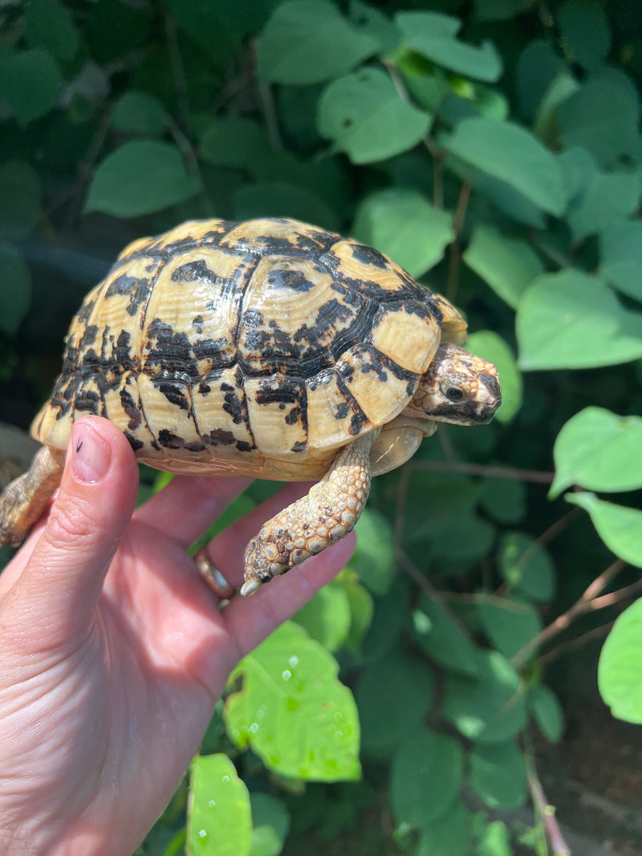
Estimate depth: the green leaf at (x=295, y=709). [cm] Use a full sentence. Relative to the camera, the green leaf at (x=295, y=709) sits at a depth of 29.2 cm.
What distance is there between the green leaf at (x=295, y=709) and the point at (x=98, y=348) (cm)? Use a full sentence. Between the green leaf at (x=295, y=709) and the point at (x=98, y=348), the distance is 16.2 cm.
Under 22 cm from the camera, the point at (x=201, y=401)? No.
